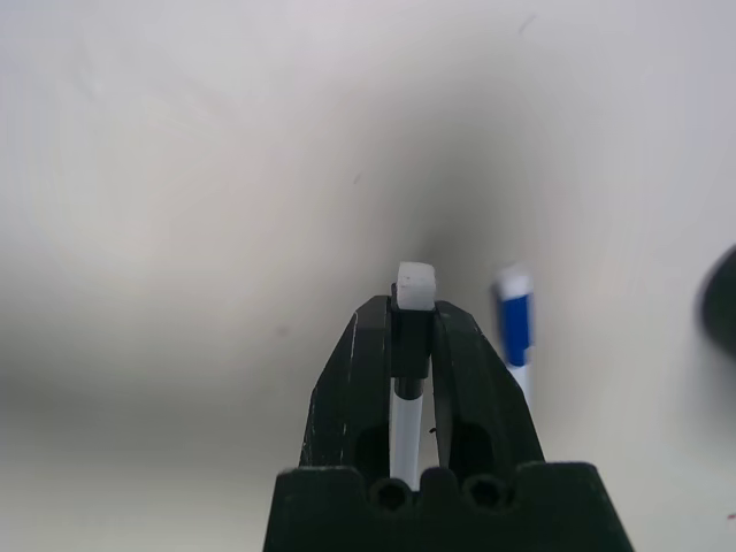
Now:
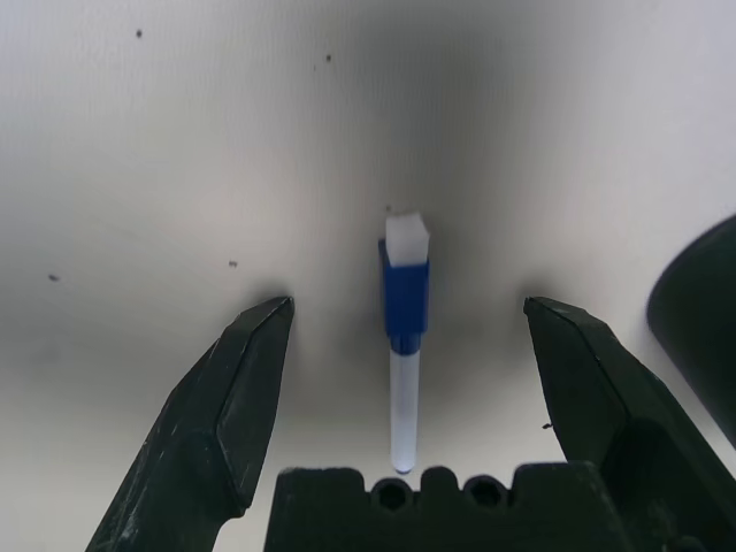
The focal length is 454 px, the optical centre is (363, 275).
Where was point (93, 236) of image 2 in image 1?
[334, 305]
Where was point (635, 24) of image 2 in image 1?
[652, 146]
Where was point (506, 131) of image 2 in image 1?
[586, 212]
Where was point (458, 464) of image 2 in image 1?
hidden
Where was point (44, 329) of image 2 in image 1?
[289, 374]
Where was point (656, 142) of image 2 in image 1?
[682, 206]
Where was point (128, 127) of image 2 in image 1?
[367, 236]
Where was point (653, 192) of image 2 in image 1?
[689, 237]
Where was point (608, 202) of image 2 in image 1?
[660, 248]
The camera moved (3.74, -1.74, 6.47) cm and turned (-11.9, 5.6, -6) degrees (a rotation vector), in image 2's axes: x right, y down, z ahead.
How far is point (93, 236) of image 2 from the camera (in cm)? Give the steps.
Match in image 1: (334, 305)
Lens distortion: small
Without the rotation = (334, 305) rotated by (11.9, -5.6, 6) degrees = (290, 204)
Parallax in x = 290 - 93 = 197 px
Pixels from centre = 290 - 363 = -73 px
Depth = (focal length * move right - pixels from centre * move ahead) / parallax = (454 * 3.74 - (-73) * 6.47) / 197 = (1697.96 - (-472.31)) / 197 = 2170.27 / 197 = 11.0 cm
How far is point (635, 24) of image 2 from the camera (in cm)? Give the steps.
Match in image 1: (652, 146)
Lens distortion: small
Without the rotation = (652, 146) rotated by (11.9, -5.6, 6) degrees = (629, 78)
Parallax in y = 78 - 24 = 54 px
Pixels from centre = 78 - 275 = -197 px
Depth = (focal length * move down - pixels from centre * move ahead) / parallax = (454 * (-1.74) - (-197) * 6.47) / 54 = (-789.96 - (-1274.59)) / 54 = 484.63 / 54 = 9.0 cm
